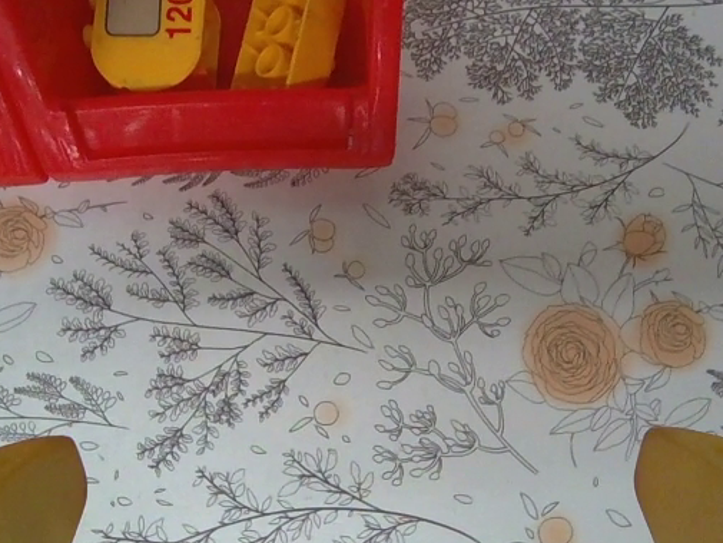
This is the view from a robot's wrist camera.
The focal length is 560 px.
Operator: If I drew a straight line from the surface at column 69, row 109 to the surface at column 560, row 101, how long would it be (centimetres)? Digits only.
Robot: 18.8
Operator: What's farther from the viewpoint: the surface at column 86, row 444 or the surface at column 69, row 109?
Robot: surface at column 86, row 444
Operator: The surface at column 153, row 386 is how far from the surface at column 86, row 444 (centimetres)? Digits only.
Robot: 3.1
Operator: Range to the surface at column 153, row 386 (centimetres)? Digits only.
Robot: 20.8
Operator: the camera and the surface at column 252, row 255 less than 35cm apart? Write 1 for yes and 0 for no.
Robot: 1
